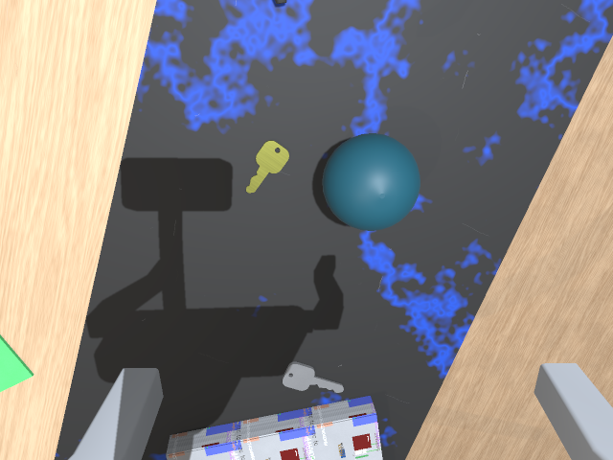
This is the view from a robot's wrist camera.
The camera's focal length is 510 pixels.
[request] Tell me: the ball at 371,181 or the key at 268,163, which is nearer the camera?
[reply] ball
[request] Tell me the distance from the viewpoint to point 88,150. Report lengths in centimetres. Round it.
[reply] 36
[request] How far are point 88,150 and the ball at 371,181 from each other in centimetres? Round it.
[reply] 20
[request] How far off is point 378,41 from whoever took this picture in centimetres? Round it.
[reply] 35
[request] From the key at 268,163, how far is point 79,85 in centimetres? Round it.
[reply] 14
